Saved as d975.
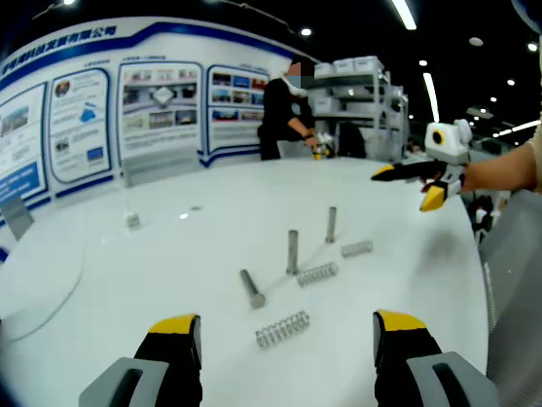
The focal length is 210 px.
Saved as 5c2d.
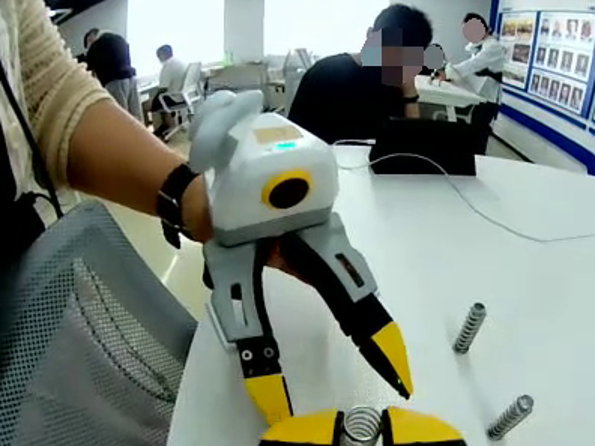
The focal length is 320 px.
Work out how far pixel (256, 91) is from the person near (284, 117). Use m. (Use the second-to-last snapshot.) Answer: 1.32
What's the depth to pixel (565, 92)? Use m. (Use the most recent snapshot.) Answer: 1.99
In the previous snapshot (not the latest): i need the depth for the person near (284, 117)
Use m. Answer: 1.48
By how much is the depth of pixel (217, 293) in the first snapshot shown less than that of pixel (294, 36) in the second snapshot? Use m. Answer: 3.57
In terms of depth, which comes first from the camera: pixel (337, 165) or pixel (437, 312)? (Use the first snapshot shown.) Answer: pixel (437, 312)
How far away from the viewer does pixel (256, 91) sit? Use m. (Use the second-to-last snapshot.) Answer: 2.45
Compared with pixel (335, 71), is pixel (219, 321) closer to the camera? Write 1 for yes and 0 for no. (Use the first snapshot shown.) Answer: 1
